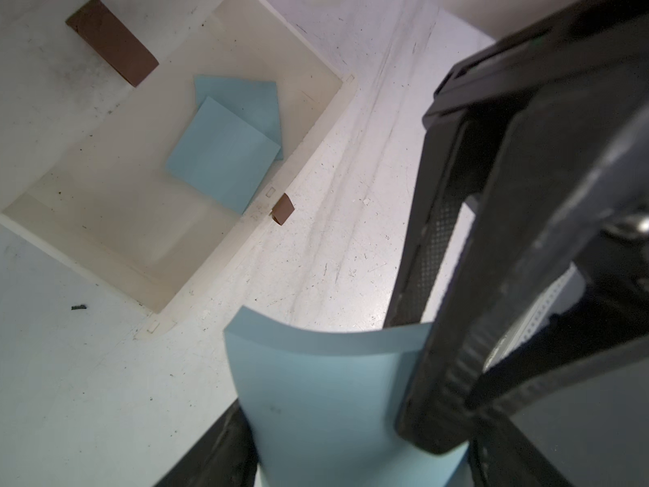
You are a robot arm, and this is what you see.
The camera sees the spot at pixel (x=56, y=421) at a depth of 25.3 centimeters.
In camera coordinates, the spot at pixel (x=176, y=92) has a depth of 27.3 centimeters.
The depth gap between the spot at pixel (x=455, y=468) and the farther spot at pixel (x=154, y=391) is 18.9 centimeters.
